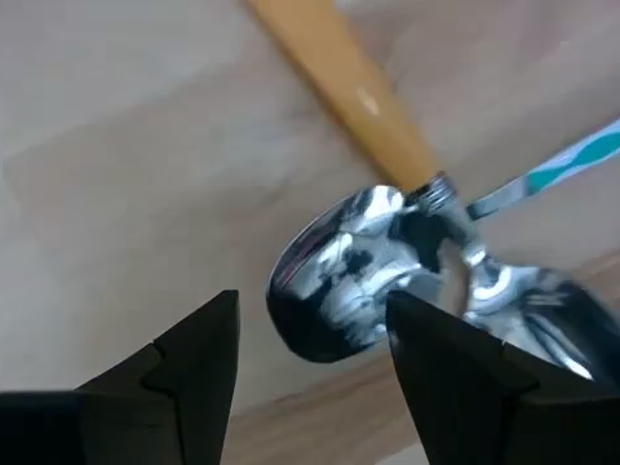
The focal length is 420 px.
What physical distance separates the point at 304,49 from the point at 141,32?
0.154ft

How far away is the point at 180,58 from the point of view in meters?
0.12

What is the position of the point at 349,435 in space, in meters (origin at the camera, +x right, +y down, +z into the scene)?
(0.012, 0.063, 0.130)

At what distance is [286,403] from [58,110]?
109 millimetres

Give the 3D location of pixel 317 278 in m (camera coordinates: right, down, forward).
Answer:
(0.002, 0.012, 0.112)

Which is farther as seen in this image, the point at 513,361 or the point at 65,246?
the point at 65,246

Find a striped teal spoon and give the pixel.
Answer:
(575, 163)

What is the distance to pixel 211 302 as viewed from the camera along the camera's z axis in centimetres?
9.5

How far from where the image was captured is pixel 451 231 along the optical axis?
12.6 centimetres

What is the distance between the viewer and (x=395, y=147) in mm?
123

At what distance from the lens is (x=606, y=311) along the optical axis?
0.425 ft

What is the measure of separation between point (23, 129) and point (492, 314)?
0.486 ft

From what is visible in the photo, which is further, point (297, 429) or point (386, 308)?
point (297, 429)

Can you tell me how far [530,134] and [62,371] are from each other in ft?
0.52

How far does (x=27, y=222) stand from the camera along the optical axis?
0.370ft

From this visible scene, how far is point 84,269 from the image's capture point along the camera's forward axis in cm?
11.6

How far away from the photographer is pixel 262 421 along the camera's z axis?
12.5 cm
